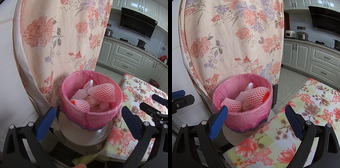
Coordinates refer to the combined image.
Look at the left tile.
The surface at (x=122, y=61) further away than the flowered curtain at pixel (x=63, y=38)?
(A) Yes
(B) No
A
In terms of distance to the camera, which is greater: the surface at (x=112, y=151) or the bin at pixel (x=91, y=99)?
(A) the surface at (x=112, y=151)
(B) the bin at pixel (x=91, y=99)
B
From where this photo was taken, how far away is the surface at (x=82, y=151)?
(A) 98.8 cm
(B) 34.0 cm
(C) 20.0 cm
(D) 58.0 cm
D
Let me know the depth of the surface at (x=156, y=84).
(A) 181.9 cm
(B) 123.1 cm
B
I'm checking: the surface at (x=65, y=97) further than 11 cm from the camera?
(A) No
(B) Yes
B
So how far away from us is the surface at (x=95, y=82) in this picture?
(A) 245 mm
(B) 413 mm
B
